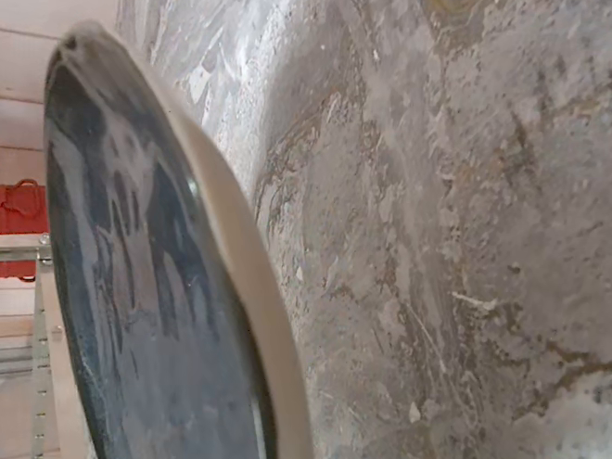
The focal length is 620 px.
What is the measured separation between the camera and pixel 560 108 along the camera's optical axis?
0.150m

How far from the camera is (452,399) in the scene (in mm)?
182

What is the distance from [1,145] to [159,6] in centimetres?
33.6

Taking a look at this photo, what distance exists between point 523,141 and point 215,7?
9.29 inches

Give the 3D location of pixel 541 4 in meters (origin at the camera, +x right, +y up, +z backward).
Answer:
(0.056, 0.050, -0.155)

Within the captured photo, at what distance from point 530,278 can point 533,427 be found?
0.035 m

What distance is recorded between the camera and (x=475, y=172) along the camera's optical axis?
0.572 ft

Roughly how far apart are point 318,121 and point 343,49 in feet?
0.096

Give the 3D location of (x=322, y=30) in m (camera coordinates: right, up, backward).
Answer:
(0.005, 0.071, -0.247)

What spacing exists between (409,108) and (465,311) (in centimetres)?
6.3

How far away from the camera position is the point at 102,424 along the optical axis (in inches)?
8.04

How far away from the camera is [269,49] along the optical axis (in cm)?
29.0

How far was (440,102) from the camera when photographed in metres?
0.186

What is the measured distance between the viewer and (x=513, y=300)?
0.162 metres

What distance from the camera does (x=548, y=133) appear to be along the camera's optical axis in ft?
0.501

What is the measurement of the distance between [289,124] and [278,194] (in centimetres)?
3.0

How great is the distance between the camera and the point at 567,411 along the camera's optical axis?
0.147 metres

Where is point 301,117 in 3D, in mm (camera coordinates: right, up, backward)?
(-3, 43, -263)
